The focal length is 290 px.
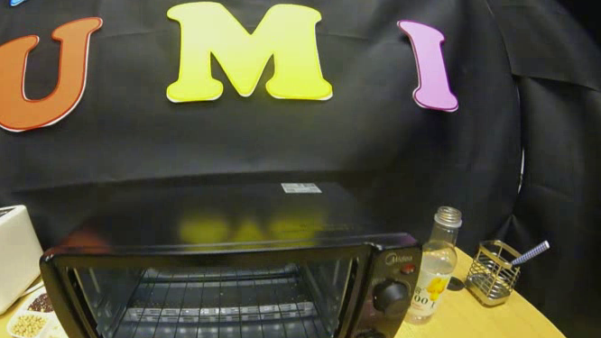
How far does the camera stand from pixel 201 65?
20.13 inches

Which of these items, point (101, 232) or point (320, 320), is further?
point (320, 320)

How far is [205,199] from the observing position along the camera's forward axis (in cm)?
31.1

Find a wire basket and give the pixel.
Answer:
[493, 271]

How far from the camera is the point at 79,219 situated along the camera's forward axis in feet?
1.45

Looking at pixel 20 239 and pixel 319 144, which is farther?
pixel 319 144

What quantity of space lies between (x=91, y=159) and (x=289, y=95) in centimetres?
41.1

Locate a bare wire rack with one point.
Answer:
(216, 315)

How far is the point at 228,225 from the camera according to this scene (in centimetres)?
22.7

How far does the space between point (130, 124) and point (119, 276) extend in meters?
0.35

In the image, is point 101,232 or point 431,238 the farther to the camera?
point 431,238

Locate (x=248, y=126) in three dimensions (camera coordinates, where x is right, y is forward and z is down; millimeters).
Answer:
(-96, 545, -94)

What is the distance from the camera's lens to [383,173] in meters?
0.64

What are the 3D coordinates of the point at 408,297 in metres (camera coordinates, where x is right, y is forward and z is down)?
(0.100, 0.215, 0.118)

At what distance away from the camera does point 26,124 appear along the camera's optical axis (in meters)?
0.39

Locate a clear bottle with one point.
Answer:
(437, 263)

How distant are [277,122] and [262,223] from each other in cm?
36.1

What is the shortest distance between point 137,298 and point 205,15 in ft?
1.98

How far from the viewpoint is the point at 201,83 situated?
0.51 m

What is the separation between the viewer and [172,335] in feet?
0.75
